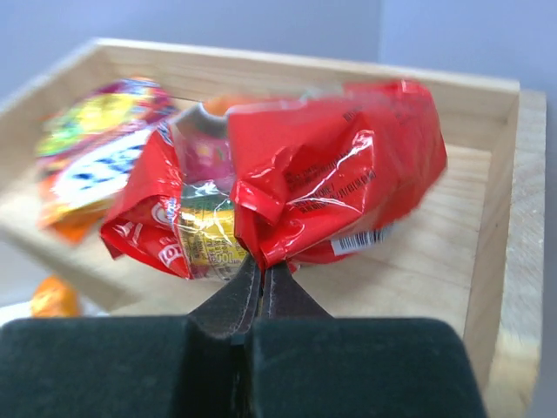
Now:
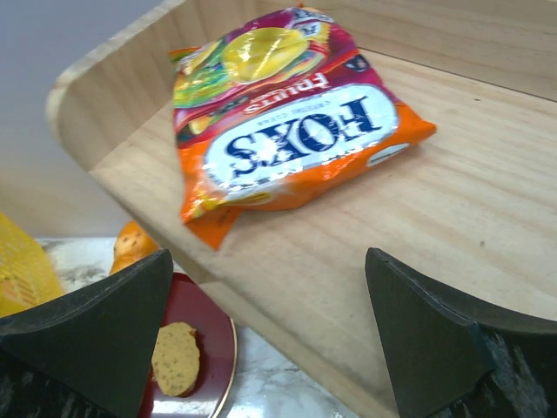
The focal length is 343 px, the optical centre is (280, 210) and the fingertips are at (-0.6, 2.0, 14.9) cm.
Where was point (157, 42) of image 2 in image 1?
[27, 113]
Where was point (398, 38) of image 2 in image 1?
[210, 92]
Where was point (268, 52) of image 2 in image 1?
[106, 110]
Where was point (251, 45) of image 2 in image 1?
[94, 107]
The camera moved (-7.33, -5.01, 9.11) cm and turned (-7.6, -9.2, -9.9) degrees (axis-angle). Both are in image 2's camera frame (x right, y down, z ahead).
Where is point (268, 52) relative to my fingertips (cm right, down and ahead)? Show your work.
Match in image 1: (106, 110)
Lens distortion: small
Corrected for the turn = (106, 110) rotated by (7.6, 9.2, 9.9) degrees = (186, 42)
Shift in x = 186 − 268 = -82 px
Pixels from centre = 186 − 280 = -94 px
Depth = (focal length × move right − pixels from centre × move ahead) / shift = (343 × (-7.33) − (-94) × 9.11) / (-82) = (-2514.19 − (-856.34)) / (-82) = -1657.85 / (-82) = 20.2 cm
Right of the camera = (x − centre x) × depth / focal length = (268 − 280) × 20.2 / 343 = -0.7 cm
Down from the camera = (y − centre y) × depth / focal length = (52 − 210) × 20.2 / 343 = -9.3 cm
From the fingertips = (right, down, depth) − fingertips = (-0.7, -9.3, 20.2) − (-0.6, 2.0, 14.9) = (-0.1, -11.3, 5.3) cm
Would closing now pinch that exact spot? no
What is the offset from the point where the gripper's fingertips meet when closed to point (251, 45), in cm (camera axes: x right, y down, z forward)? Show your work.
Match in image 1: (94, 107)
Lens distortion: small
Corrected for the turn = (94, 107) rotated by (7.6, 9.2, 9.9) degrees = (175, 38)
Shift in x = 175 − 251 = -76 px
Pixels from centre = 175 − 280 = -105 px
Depth = (focal length × move right − pixels from centre × move ahead) / shift = (343 × (-7.33) − (-105) × 9.11) / (-76) = (-2514.19 − (-956.55)) / (-76) = -1557.64 / (-76) = 20.5 cm
Right of the camera = (x − centre x) × depth / focal length = (251 − 280) × 20.5 / 343 = -1.7 cm
Down from the camera = (y − centre y) × depth / focal length = (45 − 210) × 20.5 / 343 = -9.9 cm
From the fingertips = (right, down, depth) − fingertips = (-1.7, -9.9, 20.5) − (-0.6, 2.0, 14.9) = (-1.1, -11.9, 5.6) cm
Would closing now pinch that exact spot? no
